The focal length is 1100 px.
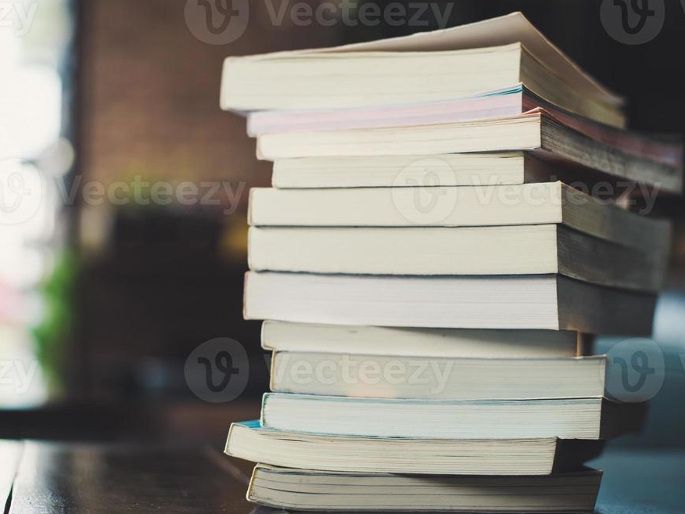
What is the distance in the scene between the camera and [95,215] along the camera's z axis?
591cm

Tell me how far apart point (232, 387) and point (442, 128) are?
4386mm

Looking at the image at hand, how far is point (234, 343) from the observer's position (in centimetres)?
584

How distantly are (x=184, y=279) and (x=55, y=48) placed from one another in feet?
5.21

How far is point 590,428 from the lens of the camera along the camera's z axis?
0.76m

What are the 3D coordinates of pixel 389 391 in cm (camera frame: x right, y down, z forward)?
(3, 9, 78)

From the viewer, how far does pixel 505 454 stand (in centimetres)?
75

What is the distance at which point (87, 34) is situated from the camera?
607 cm

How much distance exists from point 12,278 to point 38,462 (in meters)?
5.18

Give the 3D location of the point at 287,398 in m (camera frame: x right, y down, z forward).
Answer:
(-0.04, 0.10, 0.78)

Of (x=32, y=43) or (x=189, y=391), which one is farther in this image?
(x=32, y=43)

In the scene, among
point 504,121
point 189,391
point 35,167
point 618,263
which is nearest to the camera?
point 504,121

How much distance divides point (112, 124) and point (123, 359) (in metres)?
1.37

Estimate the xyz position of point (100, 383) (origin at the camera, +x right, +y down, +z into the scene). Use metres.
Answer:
(-1.25, 0.65, 5.60)

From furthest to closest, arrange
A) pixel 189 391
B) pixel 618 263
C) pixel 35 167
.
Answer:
1. pixel 35 167
2. pixel 189 391
3. pixel 618 263

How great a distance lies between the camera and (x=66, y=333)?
564 centimetres

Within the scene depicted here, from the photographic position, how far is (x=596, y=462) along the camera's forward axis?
48.3 inches

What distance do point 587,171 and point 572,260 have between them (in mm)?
127

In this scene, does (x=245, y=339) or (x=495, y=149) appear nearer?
(x=495, y=149)

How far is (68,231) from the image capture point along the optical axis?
20.0 feet

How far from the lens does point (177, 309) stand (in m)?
5.69

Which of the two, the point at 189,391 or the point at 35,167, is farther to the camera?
the point at 35,167

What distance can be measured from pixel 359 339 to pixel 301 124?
0.16 metres
